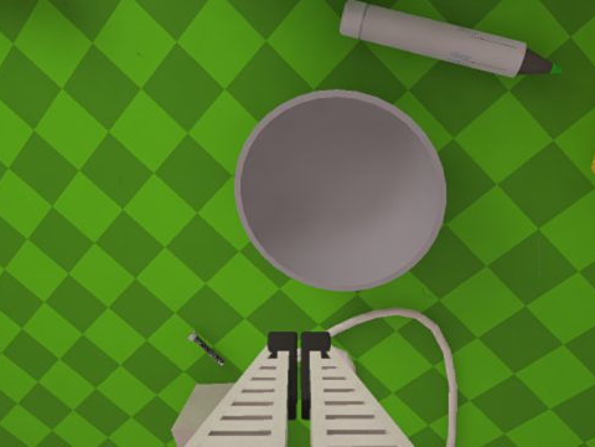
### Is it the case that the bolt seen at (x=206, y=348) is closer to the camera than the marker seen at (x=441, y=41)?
No.

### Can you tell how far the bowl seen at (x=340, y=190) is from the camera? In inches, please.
10.1 in.

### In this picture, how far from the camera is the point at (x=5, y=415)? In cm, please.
38.4 cm.

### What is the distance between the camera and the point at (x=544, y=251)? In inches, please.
9.9 in.

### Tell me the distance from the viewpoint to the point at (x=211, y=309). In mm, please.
308 mm.

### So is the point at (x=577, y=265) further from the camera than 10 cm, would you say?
Yes.

